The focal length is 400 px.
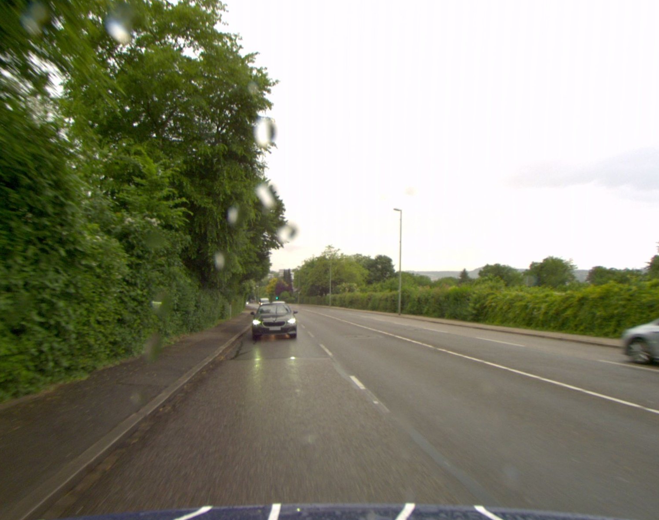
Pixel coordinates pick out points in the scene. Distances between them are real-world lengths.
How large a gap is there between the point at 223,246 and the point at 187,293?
10.0 feet

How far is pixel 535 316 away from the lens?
21.9 m

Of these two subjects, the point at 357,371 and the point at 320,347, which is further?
the point at 320,347

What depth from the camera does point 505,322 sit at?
24.5 meters

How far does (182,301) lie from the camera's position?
14.5 m

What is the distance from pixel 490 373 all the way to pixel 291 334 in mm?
9339

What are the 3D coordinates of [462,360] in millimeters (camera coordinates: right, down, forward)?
(3428, 2672, 10754)

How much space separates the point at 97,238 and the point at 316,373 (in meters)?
5.69

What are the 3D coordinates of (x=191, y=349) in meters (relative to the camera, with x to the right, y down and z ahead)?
(-4.58, 2.91, 12.25)

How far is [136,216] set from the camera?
9.95 metres

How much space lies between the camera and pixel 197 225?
653 inches

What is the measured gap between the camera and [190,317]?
15.6 meters

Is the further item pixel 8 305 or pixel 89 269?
pixel 89 269

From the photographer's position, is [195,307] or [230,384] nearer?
[230,384]

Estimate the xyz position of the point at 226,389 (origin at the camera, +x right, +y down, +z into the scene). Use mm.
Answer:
(-1999, 2468, 7120)

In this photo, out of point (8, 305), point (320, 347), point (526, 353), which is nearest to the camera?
point (8, 305)

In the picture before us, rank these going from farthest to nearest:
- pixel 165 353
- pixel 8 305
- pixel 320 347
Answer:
pixel 320 347 → pixel 165 353 → pixel 8 305

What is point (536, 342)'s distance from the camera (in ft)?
53.9

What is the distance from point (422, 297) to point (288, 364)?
29376mm

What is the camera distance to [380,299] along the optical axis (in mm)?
51568

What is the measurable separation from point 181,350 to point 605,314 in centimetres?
1678

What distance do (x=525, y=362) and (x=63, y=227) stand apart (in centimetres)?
1054

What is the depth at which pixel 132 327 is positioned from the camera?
8917mm
